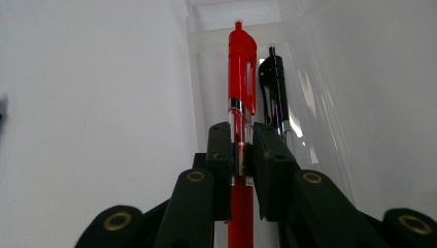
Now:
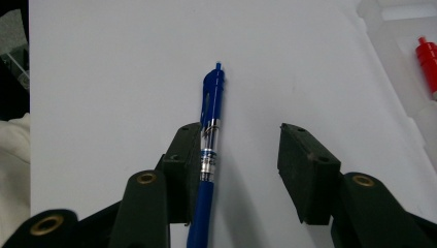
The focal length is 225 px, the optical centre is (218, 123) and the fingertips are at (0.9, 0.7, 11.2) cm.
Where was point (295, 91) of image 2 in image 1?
[85, 128]
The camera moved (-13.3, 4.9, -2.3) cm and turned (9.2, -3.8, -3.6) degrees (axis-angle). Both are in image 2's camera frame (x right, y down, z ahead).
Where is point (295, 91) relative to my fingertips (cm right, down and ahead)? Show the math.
In image 1: (85, 128)
Lens distortion: small
With the camera's turn undone = (85, 128) rotated by (-9.2, 3.8, 3.6) degrees = (102, 156)
Parallax in x = 102 - 295 = -193 px
Pixels from centre = 102 - 218 = -116 px
Depth = (focal length × move right - pixels from centre × move ahead) / parallax = (225 × (-13.3) - (-116) × (-2.3)) / (-193) = (-2992.5 - 266.8) / (-193) = -3259.3 / (-193) = 16.9 cm
Right of the camera = (x - centre x) × depth / focal length = (295 - 218) × 16.9 / 225 = 5.8 cm
Down from the camera = (y - centre y) × depth / focal length = (91 - 123) × 16.9 / 225 = -2.4 cm
Offset = (right, down, depth) - fingertips = (5.8, -2.4, 16.9) - (0.9, 0.7, 11.2) = (4.9, -3.1, 5.7) cm
Is that point where the fingertips would close? no
